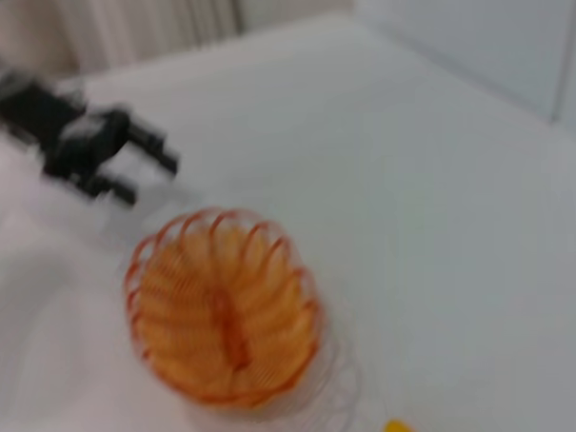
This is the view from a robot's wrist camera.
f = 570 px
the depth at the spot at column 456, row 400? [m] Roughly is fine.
Maybe 0.36 metres.
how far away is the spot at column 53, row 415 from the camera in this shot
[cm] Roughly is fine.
About 38 centimetres.
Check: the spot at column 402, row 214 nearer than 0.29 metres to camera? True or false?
false
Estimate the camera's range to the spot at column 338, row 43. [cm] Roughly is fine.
Roughly 80 centimetres.
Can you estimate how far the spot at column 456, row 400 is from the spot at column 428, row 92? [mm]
They're about 404 millimetres apart.
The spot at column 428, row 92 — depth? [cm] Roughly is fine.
Roughly 66 centimetres.
